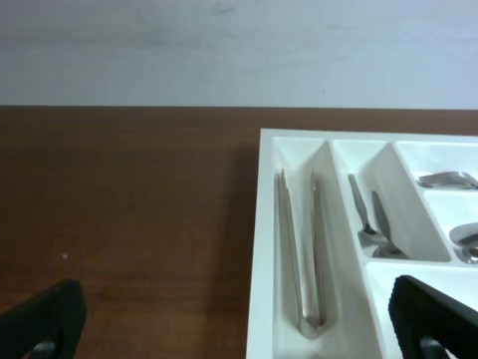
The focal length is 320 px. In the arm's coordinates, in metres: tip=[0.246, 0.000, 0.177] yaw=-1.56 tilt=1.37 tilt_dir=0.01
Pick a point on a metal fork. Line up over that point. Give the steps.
Metal fork: pixel (454, 179)
Where the gripper would land: below the picture
Offset right in the picture ≈ 0.279 m
Offset up in the picture ≈ 0.279 m
Picture right, in the arm's axes = (cos(yaw), sin(yaw)) = (cos(-1.56), sin(-1.56)) = (0.011, -1.000)
Picture up, in the arm's axes = (-sin(yaw), cos(yaw)) = (1.000, 0.011)
Move = offset right × picture right + offset up × picture up = 0.279 × (0.011, -1.000) + 0.279 × (1.000, 0.011) = (0.282, -0.276) m
Goal = tip + move = (0.246, 0.000) + (0.282, -0.276) = (0.528, -0.276) m
Distance to move = √(0.282² + (-0.276)²) = 0.395 m
Lined up before the move (within 0.02 m)? 0.395 ≥ 0.02, so no
